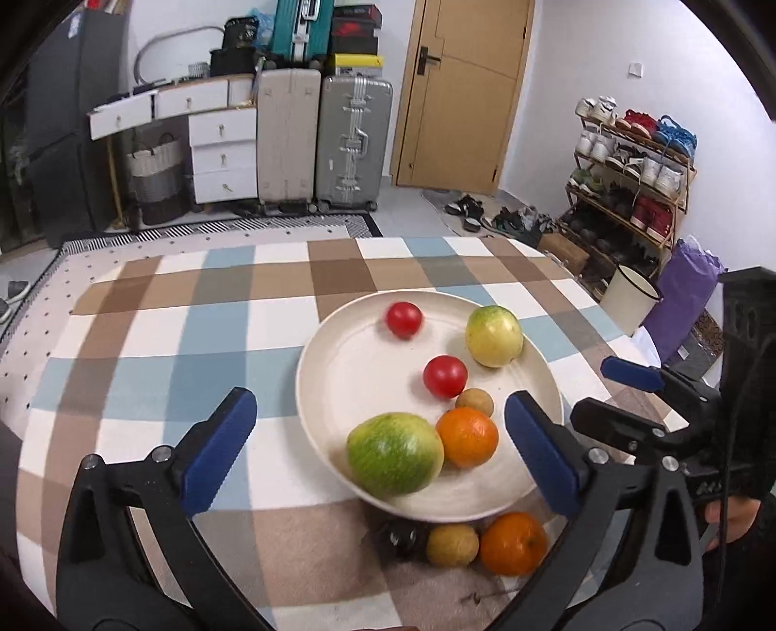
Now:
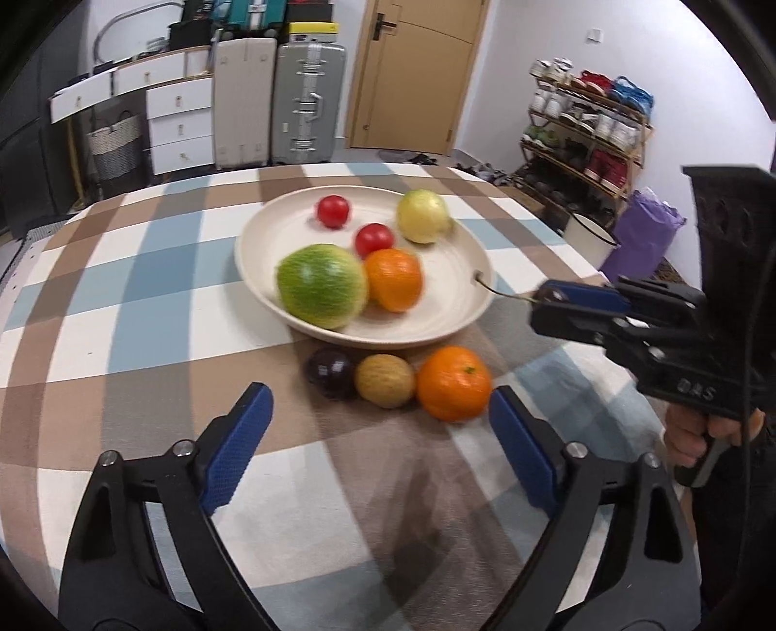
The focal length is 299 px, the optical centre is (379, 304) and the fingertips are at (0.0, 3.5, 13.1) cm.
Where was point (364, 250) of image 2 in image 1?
[435, 388]
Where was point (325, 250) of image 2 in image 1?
[402, 423]
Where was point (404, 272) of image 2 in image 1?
[479, 434]
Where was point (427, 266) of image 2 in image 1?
[496, 398]
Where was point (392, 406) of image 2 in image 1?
[457, 565]
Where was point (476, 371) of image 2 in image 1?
[537, 545]
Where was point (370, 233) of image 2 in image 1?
[442, 369]
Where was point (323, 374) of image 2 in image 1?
[394, 543]
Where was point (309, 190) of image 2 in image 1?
[375, 295]
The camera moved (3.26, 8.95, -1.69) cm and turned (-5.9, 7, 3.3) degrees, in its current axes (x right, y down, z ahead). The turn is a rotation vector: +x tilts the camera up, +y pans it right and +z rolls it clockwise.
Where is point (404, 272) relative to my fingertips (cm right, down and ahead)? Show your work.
Match in image 1: (479, 434)
Lens distortion: too large to triangulate
Depth by eye: about 21.0 cm
Right of the camera = (x - centre x) * depth / focal length = (404 - 379) * 21.0 / 299 = 1.8 cm
Down from the camera = (y - centre y) * depth / focal length = (272 - 304) * 21.0 / 299 = -2.2 cm
Offset = (right, down, depth) - fingertips = (1.8, -2.2, 21.0) - (0.0, 3.5, 13.1) = (1.8, -5.7, 7.9) cm
If I closed now, would that point be between the fingertips? no
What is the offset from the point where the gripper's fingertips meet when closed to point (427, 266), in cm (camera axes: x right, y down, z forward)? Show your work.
Match in image 1: (496, 398)
Lens distortion: too large to triangulate
Depth by eye: about 28.9 cm
Right of the camera = (x - centre x) * depth / focal length = (427 - 379) * 28.9 / 299 = 4.6 cm
Down from the camera = (y - centre y) * depth / focal length = (266 - 304) * 28.9 / 299 = -3.7 cm
Offset = (right, down, depth) - fingertips = (4.6, -3.7, 28.9) - (0.0, 3.5, 13.1) = (4.6, -7.2, 15.8) cm
If I closed now, would that point be between the fingertips? no
